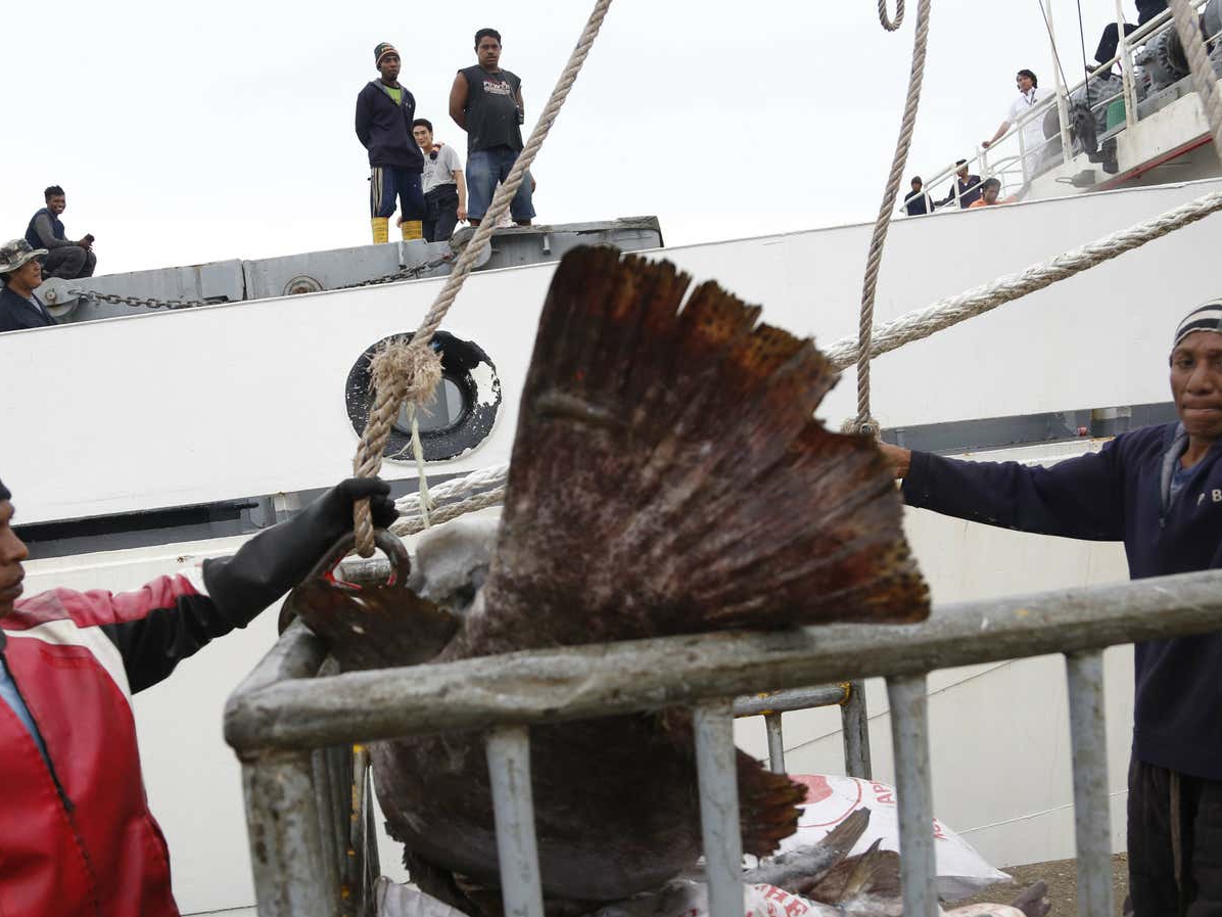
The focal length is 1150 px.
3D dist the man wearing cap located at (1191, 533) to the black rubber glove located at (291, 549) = 167 centimetres
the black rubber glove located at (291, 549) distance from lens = 194 centimetres
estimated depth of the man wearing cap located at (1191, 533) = 219 centimetres
